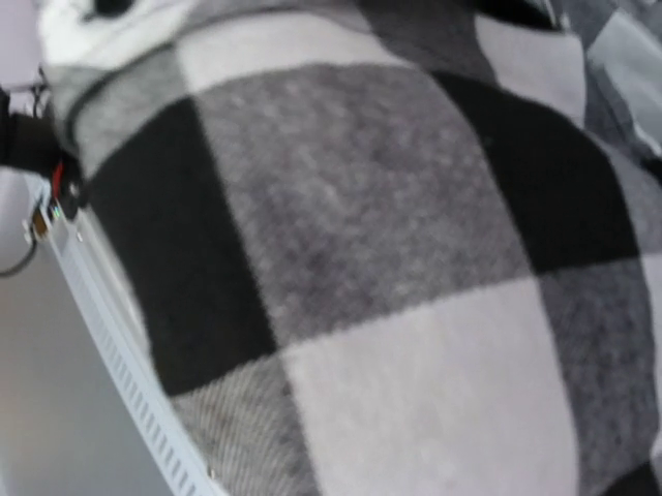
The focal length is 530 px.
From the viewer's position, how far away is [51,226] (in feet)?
1.775

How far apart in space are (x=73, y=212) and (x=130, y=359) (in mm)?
180

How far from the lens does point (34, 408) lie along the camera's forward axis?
0.524m

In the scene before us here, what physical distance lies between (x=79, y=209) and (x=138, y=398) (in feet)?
0.680

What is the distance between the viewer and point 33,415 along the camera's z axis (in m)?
0.526

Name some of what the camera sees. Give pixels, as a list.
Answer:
- cloth (362, 258)

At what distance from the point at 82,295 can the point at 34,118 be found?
0.197 m

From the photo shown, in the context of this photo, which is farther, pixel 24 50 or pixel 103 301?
pixel 24 50

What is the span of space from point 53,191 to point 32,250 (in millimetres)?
96

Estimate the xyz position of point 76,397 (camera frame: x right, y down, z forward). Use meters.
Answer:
(-0.233, 0.139, 0.454)

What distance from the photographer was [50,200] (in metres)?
0.551

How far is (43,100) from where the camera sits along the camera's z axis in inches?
24.40

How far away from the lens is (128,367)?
0.396 m

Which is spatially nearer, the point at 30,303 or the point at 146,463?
the point at 146,463

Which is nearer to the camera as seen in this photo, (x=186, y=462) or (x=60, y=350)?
(x=186, y=462)

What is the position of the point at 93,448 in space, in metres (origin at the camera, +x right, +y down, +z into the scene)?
(-0.204, 0.176, 0.424)

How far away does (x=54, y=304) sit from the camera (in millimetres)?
507

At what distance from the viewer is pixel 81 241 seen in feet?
1.566
